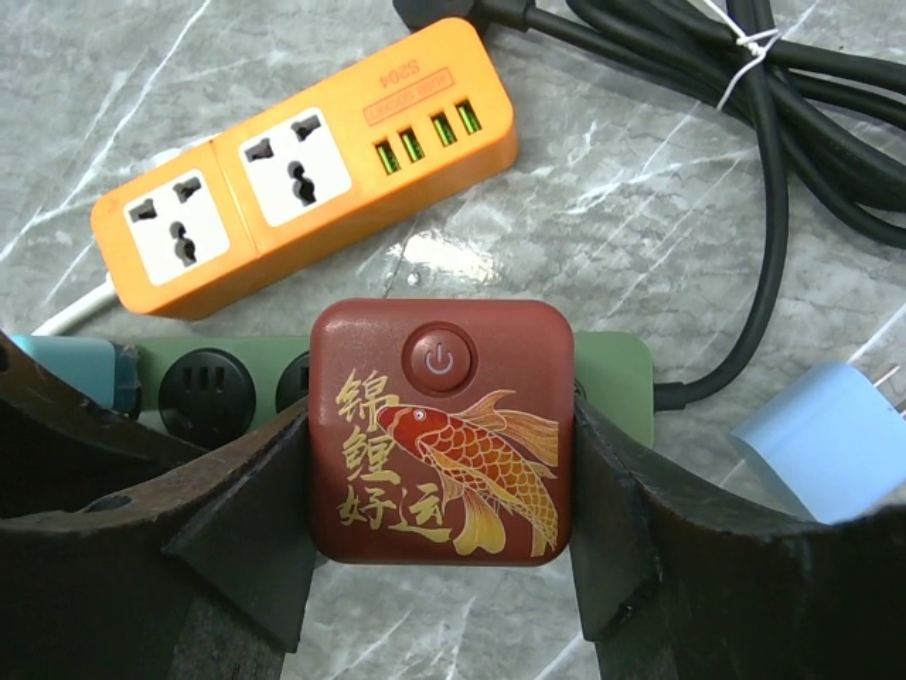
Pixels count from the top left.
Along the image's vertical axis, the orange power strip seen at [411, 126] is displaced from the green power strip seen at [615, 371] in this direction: up.
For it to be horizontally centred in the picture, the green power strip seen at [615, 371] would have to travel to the left.
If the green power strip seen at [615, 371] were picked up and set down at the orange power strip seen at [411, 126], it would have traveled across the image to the left.
